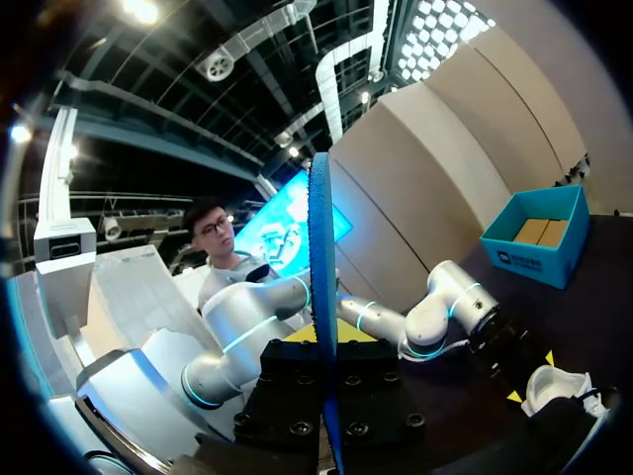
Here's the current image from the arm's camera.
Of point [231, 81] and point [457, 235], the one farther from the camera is point [231, 81].
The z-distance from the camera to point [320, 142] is 7.64 m.
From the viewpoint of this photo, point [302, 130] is 6.58 m away.
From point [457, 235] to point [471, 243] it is 0.17 m.
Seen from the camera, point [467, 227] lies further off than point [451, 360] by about 1.08 m.
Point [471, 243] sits 1.59 m from the camera.
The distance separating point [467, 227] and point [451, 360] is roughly 1.45 m.
